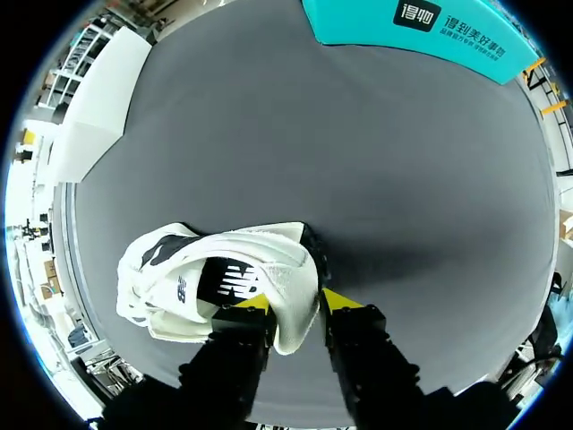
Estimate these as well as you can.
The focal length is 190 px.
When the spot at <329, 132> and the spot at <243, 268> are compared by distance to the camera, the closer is the spot at <243, 268>.
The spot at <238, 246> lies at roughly eleven centimetres from the camera.
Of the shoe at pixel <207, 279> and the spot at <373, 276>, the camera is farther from the spot at <373, 276>.
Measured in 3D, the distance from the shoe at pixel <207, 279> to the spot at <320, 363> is eighteen centimetres.
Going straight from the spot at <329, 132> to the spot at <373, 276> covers sixteen centimetres.
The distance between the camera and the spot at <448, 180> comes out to sixteen centimetres.
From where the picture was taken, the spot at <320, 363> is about nineteen centimetres away.
